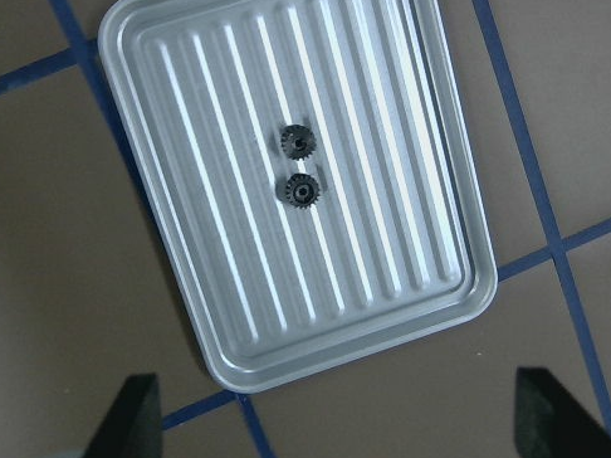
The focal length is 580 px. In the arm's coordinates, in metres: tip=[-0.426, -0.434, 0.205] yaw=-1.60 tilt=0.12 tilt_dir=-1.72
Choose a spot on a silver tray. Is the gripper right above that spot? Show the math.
Silver tray: pixel (317, 35)
Going straight down, the gripper lands at: (271, 223)
Offset right in the picture ≈ 0.031 m
Offset up in the picture ≈ 0.116 m
Picture right, in the arm's axes = (cos(yaw), sin(yaw)) = (cos(-1.60), sin(-1.60)) = (-0.029, -1.000)
Picture up, in the arm's axes = (-sin(yaw), cos(yaw)) = (1.000, -0.029)
Move = offset right · picture right + offset up · picture up = 0.031 · (-0.029, -1.000) + 0.116 · (1.000, -0.029) = (0.115, -0.034) m
New position = tip + move = (-0.426, -0.434) + (0.115, -0.034) = (-0.311, -0.468) m
Length of the move = √(0.115² + (-0.034)²) = 0.120 m
Lined up (within 0.02 m)? 0.120 ≥ 0.02, so no
